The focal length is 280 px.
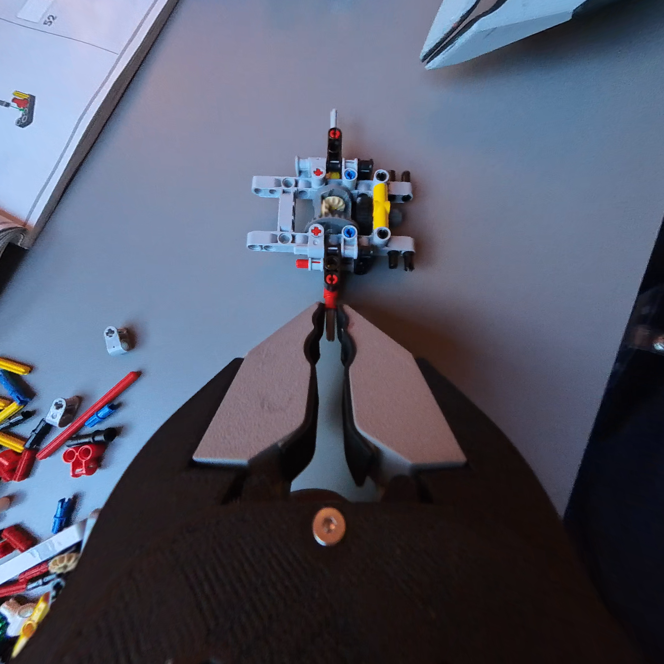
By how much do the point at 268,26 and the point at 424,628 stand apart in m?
0.295

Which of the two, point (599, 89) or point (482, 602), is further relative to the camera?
point (599, 89)

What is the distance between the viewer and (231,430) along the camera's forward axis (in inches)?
2.80

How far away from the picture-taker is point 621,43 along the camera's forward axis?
0.172m

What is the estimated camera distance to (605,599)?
6.26 inches

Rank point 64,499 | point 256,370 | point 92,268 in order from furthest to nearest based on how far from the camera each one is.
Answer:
point 92,268 > point 64,499 > point 256,370

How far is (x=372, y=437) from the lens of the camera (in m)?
0.069

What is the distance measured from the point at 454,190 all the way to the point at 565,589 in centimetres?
17.5

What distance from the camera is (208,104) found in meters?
0.181

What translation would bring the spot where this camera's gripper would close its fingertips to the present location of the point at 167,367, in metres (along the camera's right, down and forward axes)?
(-0.091, 0.035, 0.002)

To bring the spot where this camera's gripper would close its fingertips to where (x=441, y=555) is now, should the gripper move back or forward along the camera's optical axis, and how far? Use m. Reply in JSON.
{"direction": "back", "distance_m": 0.106}

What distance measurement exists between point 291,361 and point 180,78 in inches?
8.61

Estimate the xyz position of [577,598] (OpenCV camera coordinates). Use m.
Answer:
(0.039, 0.043, 0.045)

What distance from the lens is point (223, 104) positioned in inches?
7.10

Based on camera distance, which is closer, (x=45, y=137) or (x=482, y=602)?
(x=482, y=602)

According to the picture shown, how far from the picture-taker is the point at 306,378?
0.288 ft

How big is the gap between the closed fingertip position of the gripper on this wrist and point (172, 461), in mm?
105

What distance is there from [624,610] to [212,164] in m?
0.350

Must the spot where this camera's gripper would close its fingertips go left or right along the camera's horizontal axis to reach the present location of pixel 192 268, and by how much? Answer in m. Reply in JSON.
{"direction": "left", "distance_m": 0.081}

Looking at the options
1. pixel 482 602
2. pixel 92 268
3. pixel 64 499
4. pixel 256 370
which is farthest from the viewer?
pixel 92 268

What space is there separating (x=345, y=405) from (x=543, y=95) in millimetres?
226

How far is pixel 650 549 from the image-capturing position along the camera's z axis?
5.98 inches

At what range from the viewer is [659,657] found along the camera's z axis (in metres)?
0.147

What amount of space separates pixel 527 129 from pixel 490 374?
0.149 m

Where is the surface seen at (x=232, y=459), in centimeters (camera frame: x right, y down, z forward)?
(-2.3, 3.0, 6.4)

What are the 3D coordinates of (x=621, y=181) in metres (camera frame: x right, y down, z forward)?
(0.165, -0.086, 0.158)

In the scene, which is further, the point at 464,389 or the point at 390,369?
the point at 464,389
